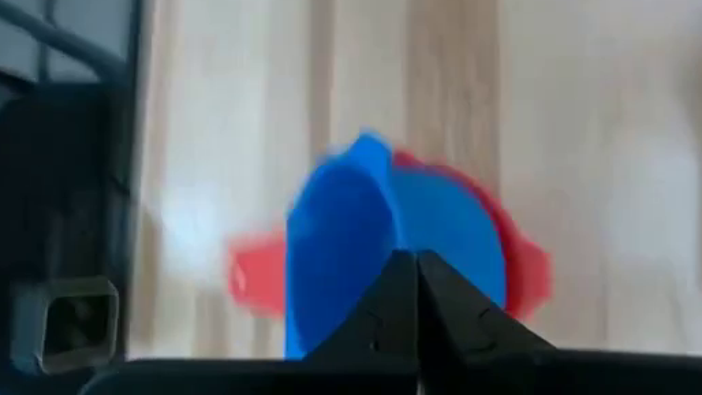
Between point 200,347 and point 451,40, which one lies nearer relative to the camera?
point 451,40

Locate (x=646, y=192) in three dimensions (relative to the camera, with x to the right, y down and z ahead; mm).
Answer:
(122, -2, 177)

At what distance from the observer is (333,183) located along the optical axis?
160 mm

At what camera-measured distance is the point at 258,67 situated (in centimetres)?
25.7

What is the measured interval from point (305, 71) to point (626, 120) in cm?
16.0

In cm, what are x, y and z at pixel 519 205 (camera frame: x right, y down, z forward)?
(7.6, 0.4, 19.6)

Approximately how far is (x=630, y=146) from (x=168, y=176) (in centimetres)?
25.0

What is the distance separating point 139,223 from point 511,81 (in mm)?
235

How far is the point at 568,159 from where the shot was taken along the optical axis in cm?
18.9

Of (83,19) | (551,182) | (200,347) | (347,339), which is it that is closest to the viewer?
(347,339)

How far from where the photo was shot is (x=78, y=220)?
0.279 metres

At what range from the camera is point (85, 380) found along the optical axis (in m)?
0.290

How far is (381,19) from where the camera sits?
0.230 meters

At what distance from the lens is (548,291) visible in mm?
189

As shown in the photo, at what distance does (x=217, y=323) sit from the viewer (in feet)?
0.834

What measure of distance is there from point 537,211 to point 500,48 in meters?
0.078

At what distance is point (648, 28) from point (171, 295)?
282 mm

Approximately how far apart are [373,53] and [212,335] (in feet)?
0.593

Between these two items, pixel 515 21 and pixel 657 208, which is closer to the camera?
pixel 657 208

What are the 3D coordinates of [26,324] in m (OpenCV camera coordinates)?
(-0.173, 0.068, 0.239)

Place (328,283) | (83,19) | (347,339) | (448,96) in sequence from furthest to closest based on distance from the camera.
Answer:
(83,19), (448,96), (328,283), (347,339)

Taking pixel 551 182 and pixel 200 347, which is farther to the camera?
pixel 200 347

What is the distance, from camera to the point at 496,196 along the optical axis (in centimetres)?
20.0
